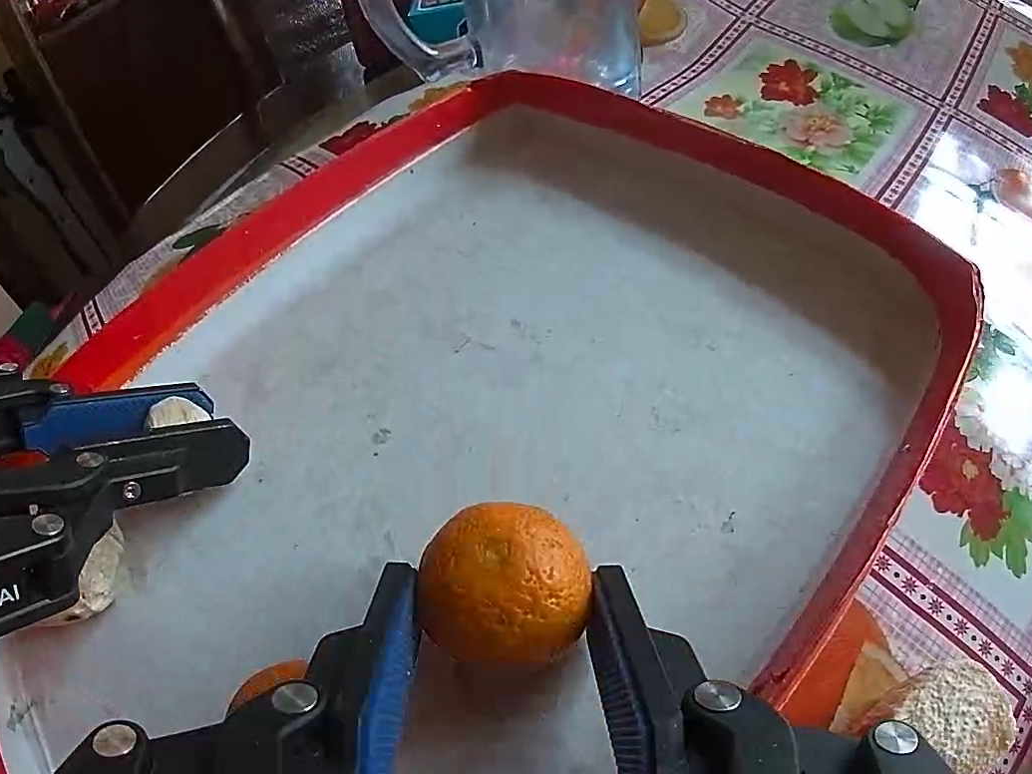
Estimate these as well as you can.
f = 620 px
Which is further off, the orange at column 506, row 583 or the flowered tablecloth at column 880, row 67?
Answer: My answer is the flowered tablecloth.
